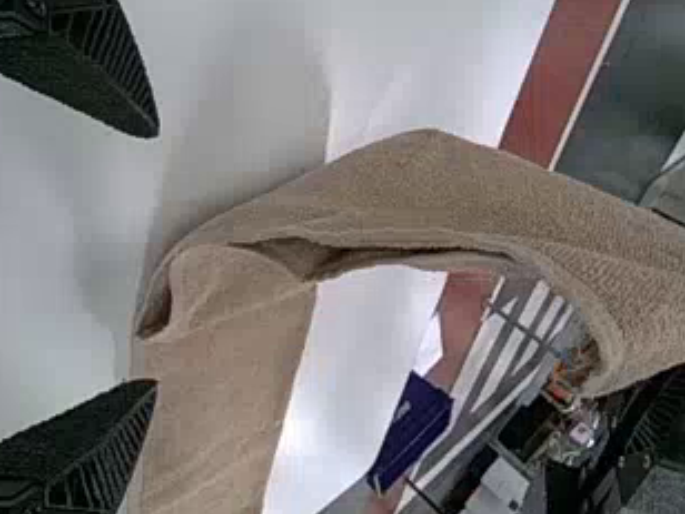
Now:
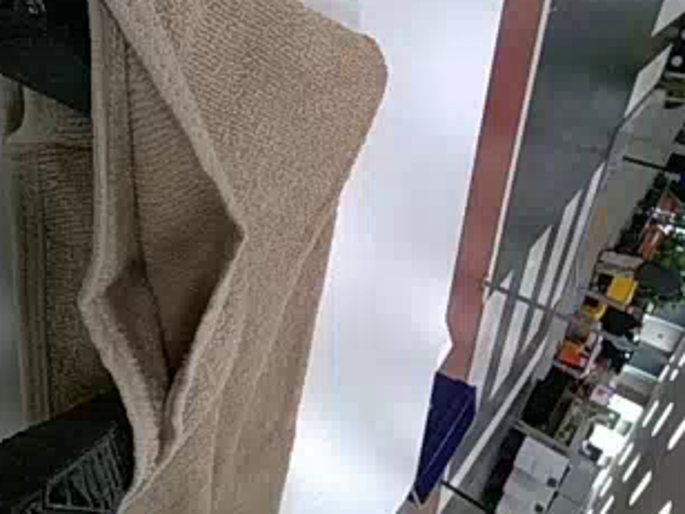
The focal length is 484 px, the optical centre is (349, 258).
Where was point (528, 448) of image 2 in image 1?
[498, 467]
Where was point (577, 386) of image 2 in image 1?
[559, 419]
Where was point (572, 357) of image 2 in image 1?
[560, 391]
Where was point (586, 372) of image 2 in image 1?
[570, 408]
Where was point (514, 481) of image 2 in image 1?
[478, 497]
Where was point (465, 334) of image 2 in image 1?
[458, 347]
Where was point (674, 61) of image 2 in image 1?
out of view
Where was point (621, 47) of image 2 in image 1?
[671, 103]
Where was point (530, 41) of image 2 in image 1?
[578, 86]
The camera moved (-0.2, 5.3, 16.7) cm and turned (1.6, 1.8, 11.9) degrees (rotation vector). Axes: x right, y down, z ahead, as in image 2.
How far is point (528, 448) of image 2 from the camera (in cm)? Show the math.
In image 1: (498, 467)
Lens distortion: small
Without the rotation = (498, 467) rotated by (-1.6, -1.8, -11.9) degrees = (524, 447)
Shift in x = 524 - 528 = -4 px, too small to triangulate
Depth ≈ 780.5 cm
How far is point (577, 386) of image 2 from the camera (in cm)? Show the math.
In image 1: (559, 419)
Lens distortion: small
Without the rotation = (559, 419) rotated by (-1.6, -1.8, -11.9) degrees = (573, 387)
Shift in x = 573 - 577 = -4 px, too small to triangulate
Depth ≈ 844.8 cm
